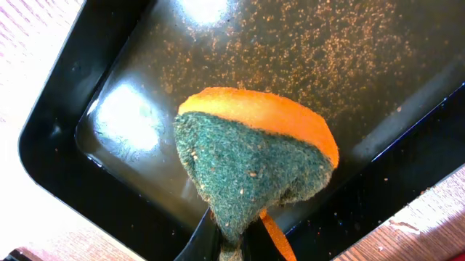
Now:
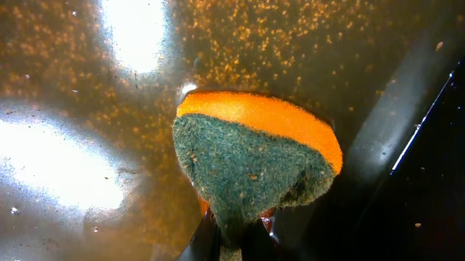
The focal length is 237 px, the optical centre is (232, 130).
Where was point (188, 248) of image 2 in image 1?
on the gripper
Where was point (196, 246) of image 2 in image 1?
on the gripper
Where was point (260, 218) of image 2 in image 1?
on the gripper
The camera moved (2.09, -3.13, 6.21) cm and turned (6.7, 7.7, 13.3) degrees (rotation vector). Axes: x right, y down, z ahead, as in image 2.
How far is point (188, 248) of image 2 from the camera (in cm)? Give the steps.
Same point in image 1: it moves with the camera, so can't triangulate
Estimated depth ≈ 6.1 cm
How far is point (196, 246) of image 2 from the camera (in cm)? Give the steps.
Same point in image 1: it moves with the camera, so can't triangulate
Estimated depth ≈ 6.1 cm
